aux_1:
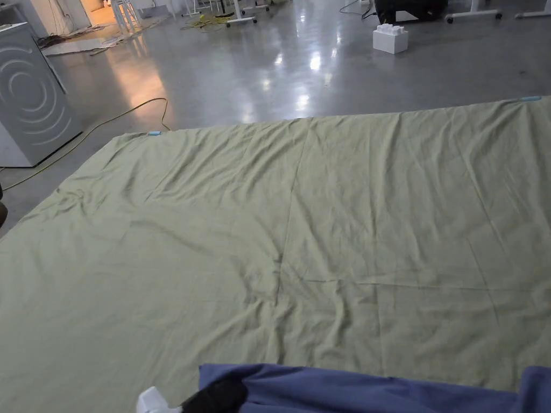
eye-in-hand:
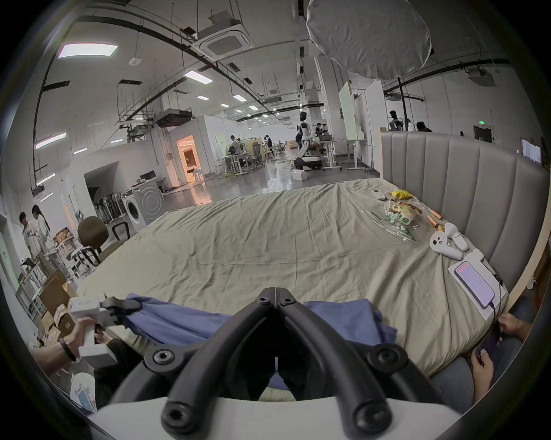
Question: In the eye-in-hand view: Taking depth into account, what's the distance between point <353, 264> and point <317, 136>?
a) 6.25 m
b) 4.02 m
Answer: b

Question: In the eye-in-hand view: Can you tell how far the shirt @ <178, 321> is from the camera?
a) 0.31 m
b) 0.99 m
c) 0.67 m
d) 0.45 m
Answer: a

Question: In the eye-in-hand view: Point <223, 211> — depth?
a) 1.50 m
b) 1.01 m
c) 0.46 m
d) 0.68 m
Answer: b

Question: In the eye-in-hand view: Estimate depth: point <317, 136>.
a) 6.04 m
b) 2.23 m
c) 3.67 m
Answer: c

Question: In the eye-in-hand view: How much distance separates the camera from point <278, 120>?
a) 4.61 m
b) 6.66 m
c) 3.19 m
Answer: b

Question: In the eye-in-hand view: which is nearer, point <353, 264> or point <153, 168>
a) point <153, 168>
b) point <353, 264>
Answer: b

